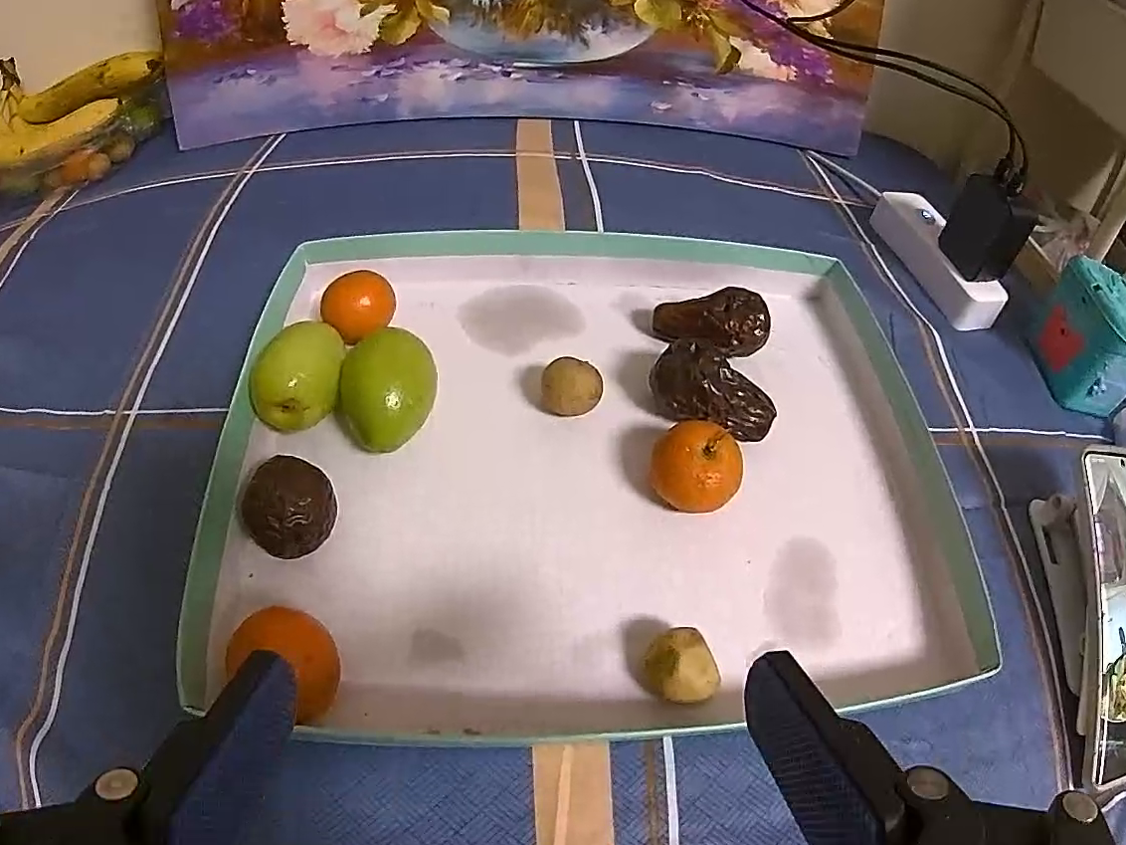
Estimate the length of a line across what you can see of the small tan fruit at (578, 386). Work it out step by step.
True size ≈ 2.5 cm
Edges: (539, 385), (602, 388)
Apparent size = √((602 − 539)² + (388 − 385)²) = 63 px
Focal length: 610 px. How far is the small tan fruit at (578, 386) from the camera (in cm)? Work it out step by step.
Depth = focal length × true size / apparent size = 610 × 2.5 / 63 = 24.2 cm
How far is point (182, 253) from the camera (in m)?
0.317
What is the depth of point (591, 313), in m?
0.289
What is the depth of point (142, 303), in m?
0.296
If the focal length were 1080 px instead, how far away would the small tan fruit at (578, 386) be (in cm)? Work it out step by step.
Depth = focal length × true size / apparent size = 1080 × 2.5 / 63 = 42.9 cm
